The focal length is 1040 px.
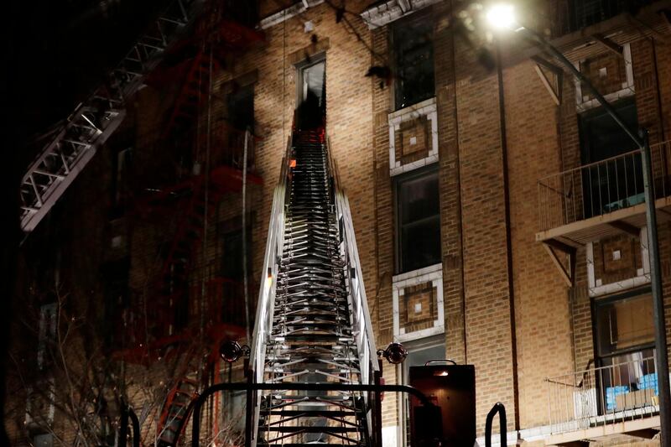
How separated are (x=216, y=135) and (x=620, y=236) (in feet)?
36.7

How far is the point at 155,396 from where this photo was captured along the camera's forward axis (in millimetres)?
18656

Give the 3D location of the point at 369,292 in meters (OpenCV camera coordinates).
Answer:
(0.66, 1.33, 20.08)

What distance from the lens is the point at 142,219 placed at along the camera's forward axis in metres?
24.8

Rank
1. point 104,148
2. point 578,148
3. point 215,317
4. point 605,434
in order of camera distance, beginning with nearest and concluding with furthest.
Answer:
point 605,434 < point 578,148 < point 215,317 < point 104,148

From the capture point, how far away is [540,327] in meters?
17.0

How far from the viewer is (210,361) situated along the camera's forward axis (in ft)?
69.9

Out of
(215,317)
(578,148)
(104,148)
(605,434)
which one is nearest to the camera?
(605,434)

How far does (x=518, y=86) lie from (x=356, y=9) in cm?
540

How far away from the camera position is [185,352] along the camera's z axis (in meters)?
21.0

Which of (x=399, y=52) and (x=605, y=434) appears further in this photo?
(x=399, y=52)

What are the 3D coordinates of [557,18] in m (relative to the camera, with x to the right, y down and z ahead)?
(3.98, -3.69, 18.61)

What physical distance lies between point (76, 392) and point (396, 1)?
11.1 m

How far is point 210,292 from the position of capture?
73.9ft

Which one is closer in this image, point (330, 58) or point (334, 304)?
point (334, 304)

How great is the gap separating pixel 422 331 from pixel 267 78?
8.38 metres

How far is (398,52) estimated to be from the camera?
21922 millimetres

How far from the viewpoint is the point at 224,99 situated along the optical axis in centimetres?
2519

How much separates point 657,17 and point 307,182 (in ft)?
27.8

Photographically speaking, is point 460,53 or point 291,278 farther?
point 460,53

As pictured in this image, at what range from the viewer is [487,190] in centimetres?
1859

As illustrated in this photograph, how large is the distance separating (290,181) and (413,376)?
9508 millimetres

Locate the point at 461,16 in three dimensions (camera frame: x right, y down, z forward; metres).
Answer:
(2.49, -4.09, 20.48)
